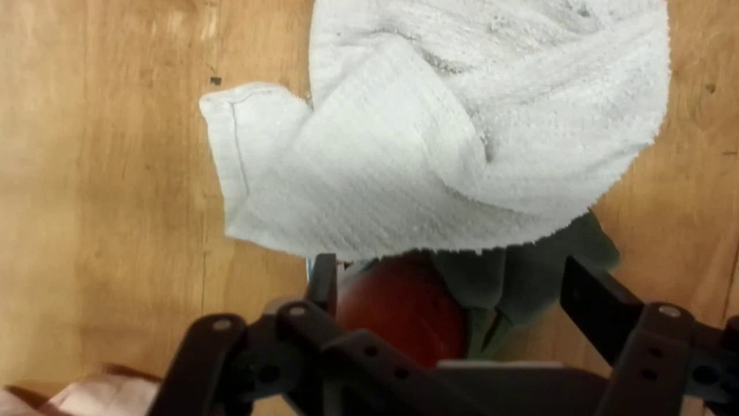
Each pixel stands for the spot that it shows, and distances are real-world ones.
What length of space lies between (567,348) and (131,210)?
0.265m

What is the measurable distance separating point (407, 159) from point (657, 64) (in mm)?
111

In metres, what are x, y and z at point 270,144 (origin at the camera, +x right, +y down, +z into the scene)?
(-0.054, -0.036, 0.228)

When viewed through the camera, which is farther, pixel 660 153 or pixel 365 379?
pixel 660 153

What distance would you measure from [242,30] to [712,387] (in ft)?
0.809

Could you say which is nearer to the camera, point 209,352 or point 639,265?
point 209,352

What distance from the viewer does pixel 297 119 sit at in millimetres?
223

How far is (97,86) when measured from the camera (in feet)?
0.778

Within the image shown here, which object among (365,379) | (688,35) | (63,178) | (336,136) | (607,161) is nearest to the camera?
(365,379)

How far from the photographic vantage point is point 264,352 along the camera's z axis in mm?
110

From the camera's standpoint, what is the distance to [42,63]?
236mm

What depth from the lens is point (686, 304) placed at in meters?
0.240

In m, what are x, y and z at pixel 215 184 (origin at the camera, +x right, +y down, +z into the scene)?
(-0.089, -0.015, 0.242)

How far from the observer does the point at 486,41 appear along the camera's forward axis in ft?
0.616

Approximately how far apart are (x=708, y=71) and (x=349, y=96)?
7.60 inches

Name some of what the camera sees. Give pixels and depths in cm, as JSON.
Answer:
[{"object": "white cloth", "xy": [439, 145], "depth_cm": 18.7}]

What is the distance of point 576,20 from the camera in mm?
178

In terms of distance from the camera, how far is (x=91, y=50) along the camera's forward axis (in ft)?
0.770
